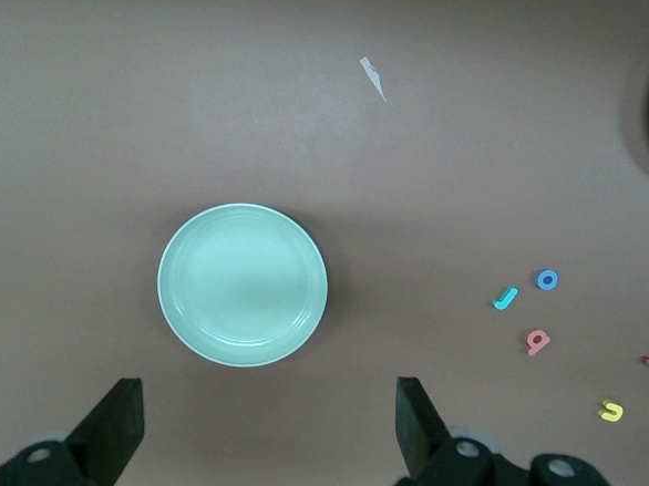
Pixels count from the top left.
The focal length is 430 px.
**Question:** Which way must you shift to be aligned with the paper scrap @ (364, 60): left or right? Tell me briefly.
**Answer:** Right for the paper scrap @ (364, 60).

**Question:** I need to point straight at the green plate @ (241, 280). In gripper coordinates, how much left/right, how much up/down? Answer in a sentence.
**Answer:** It's 5.8 cm left and 3.6 cm down in the gripper's frame.

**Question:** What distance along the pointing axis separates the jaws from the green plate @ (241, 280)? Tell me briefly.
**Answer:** 35.3 cm along the approach axis.

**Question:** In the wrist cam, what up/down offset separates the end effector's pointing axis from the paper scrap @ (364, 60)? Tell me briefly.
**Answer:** The paper scrap @ (364, 60) is 21.9 cm up.

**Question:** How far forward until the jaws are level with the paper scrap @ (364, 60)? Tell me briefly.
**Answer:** Roughly 33.9 cm ahead of the tips.

